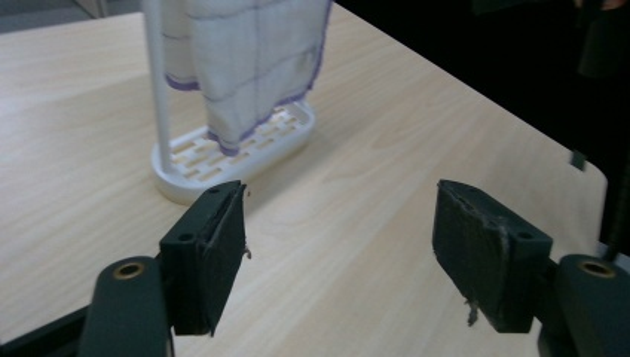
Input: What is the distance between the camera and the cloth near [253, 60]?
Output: 19.9 cm.
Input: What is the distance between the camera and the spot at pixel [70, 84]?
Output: 30.6 cm.
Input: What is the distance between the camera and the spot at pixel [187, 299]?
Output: 6.8 cm.
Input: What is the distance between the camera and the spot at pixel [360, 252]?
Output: 27.5 cm.
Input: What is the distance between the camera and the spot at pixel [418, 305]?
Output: 25.7 cm.
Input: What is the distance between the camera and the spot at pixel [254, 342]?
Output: 21.0 cm.
